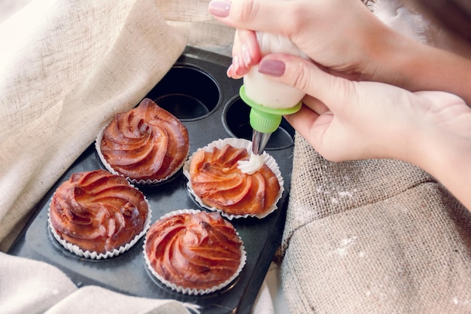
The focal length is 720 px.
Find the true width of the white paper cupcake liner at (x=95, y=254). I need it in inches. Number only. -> 2.4
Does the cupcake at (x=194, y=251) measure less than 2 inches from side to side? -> no
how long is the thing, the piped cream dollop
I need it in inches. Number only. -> 0.8
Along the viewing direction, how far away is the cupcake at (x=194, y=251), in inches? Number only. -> 19.4
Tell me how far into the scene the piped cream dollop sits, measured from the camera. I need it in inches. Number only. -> 21.7
